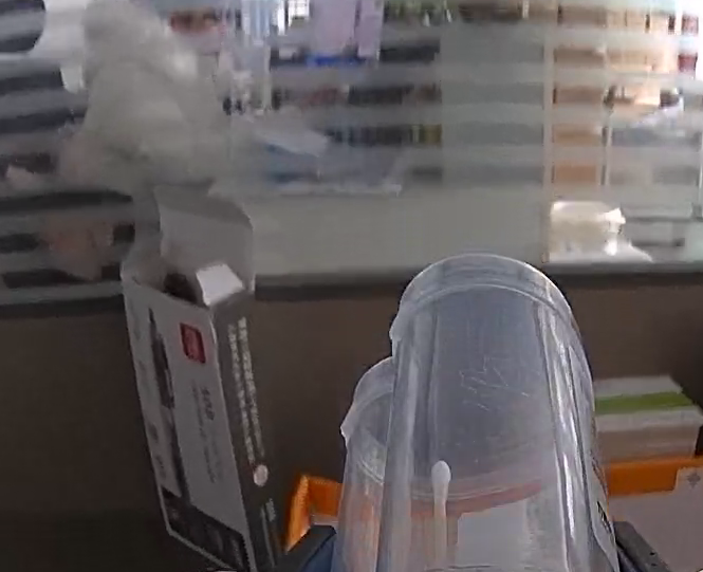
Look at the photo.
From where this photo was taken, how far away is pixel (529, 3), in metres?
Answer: About 0.350 m
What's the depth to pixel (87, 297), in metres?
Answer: About 0.382 m
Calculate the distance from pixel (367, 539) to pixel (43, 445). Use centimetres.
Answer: About 34.3 cm
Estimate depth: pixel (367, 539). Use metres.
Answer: About 0.110 m
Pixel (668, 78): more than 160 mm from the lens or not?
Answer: Yes
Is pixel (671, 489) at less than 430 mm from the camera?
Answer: Yes
